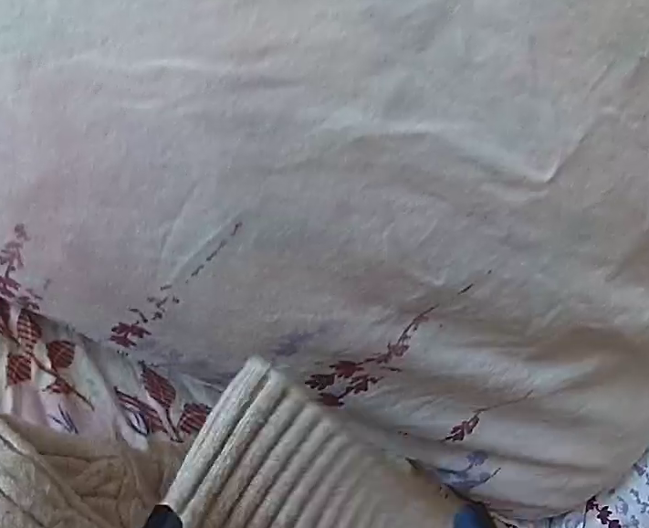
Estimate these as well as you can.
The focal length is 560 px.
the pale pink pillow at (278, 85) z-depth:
4.2 in
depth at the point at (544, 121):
4.7 in
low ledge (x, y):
not in frame
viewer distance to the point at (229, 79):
4.1 in
